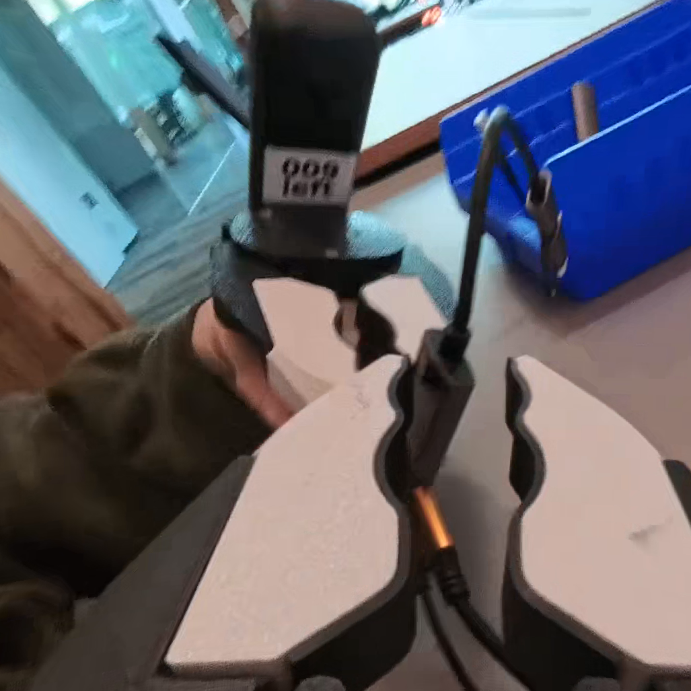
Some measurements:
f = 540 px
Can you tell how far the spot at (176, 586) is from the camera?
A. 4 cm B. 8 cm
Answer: B. 8 cm
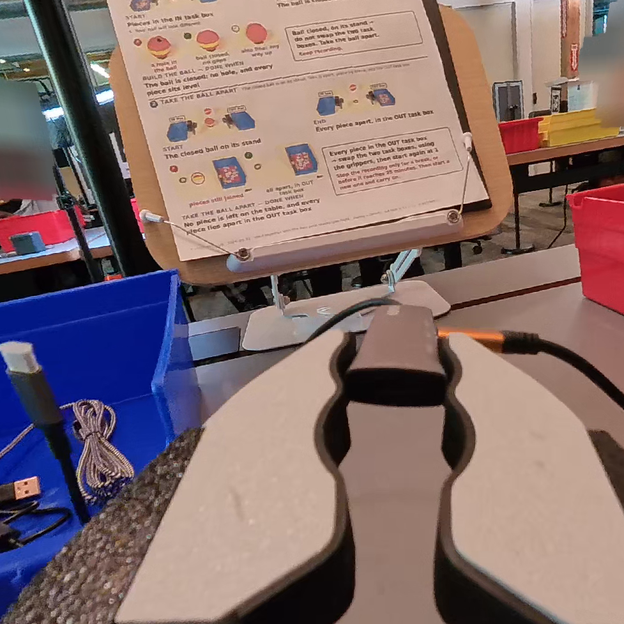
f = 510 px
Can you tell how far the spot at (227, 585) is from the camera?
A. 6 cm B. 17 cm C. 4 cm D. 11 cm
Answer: A. 6 cm
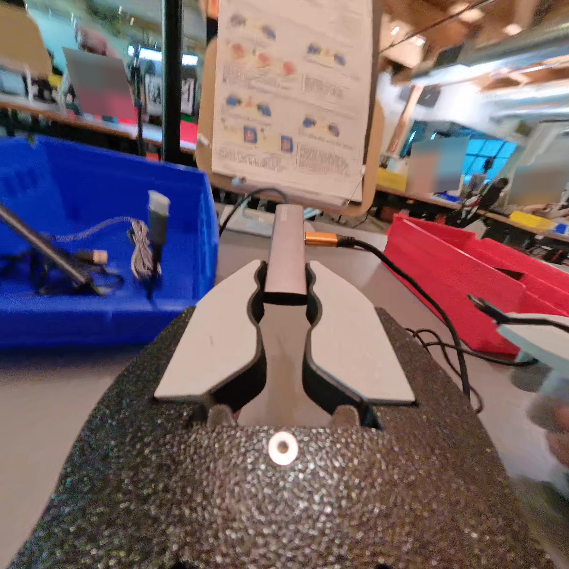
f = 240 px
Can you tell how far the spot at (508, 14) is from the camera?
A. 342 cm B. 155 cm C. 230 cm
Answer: A. 342 cm
